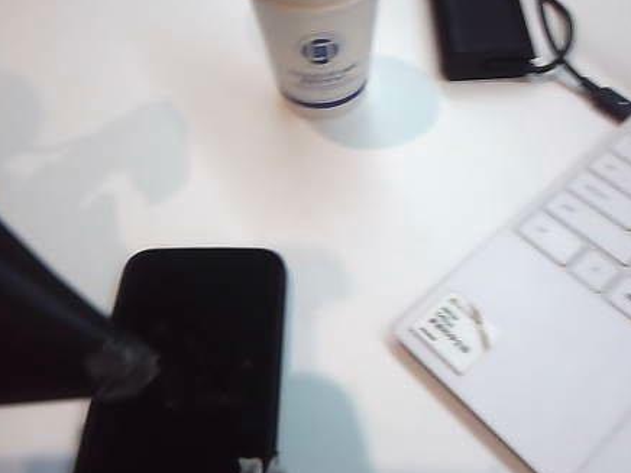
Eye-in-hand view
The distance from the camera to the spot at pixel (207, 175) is 0.361m.
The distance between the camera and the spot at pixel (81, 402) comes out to 0.296m.
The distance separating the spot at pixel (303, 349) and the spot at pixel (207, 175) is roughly 0.117m.
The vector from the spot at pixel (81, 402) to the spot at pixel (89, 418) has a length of 0.017m.
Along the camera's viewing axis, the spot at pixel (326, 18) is 0.310m out.
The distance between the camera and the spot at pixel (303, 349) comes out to 0.302m.
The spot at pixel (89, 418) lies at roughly 0.281m from the camera.
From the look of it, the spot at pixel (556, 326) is 0.291m from the camera.
